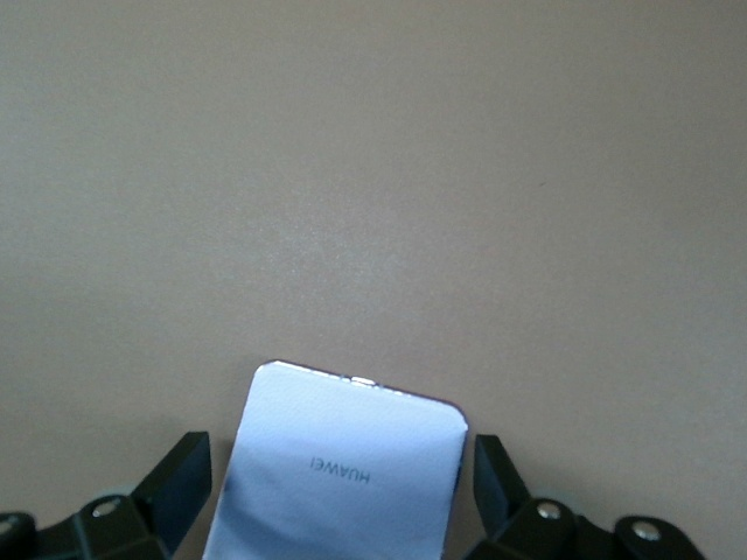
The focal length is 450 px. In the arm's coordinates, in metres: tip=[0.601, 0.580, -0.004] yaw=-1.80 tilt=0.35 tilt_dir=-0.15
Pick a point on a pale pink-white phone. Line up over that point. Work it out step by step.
Pale pink-white phone: at (340, 478)
Spot straight below the gripper: (346, 446)
Offset right in the image: about -0.001 m
Offset up in the image: about -0.008 m
Image right, in the arm's axes = (cos(yaw), sin(yaw)) = (cos(-1.80), sin(-1.80)) = (-0.227, -0.974)
Image up, in the arm's axes = (-sin(yaw), cos(yaw)) = (0.974, -0.227)
Move = offset right * image right + offset up * image up = -0.001 * (-0.227, -0.974) + (-0.008) * (0.974, -0.227) = (-0.008, 0.003) m
New position = tip + move = (0.601, 0.580) + (-0.008, 0.003) = (0.593, 0.583) m
Distance to move = sqrt((-0.008)^2 + 0.003^2) = 0.009 m
Lined up before the move (within 0.02 m)? 0.009 < 0.02, so yes
